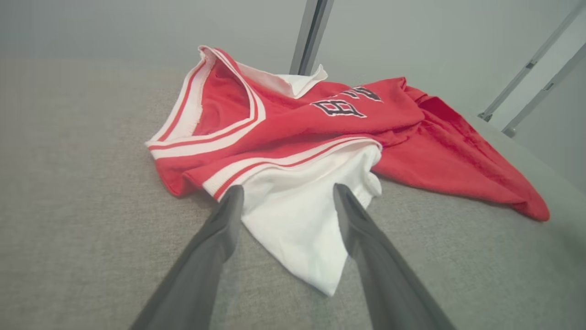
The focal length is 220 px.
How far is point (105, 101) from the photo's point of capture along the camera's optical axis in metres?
0.193

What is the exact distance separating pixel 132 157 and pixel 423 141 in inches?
11.79

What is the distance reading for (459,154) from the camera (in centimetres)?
26.9

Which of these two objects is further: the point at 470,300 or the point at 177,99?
the point at 177,99

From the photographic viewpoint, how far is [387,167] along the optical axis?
0.681ft

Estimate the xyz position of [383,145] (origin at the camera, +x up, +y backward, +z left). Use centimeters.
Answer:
(3.1, -23.4, -9.4)

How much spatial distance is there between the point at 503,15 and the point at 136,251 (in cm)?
114.6

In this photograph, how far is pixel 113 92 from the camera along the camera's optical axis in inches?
8.10

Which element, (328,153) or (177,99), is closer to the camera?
(328,153)

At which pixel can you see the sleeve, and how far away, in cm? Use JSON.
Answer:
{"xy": [297, 220], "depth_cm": 14.5}

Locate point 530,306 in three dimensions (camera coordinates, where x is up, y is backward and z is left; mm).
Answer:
(-104, -165, -187)

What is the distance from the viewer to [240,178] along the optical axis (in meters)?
0.132

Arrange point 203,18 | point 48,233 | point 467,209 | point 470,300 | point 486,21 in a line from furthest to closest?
point 486,21 → point 203,18 → point 467,209 → point 470,300 → point 48,233

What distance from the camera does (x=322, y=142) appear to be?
196 millimetres

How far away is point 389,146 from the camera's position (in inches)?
9.40

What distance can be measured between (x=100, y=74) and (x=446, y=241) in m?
0.368

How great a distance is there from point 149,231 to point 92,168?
6.4 centimetres

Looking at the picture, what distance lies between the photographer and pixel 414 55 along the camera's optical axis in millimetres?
726
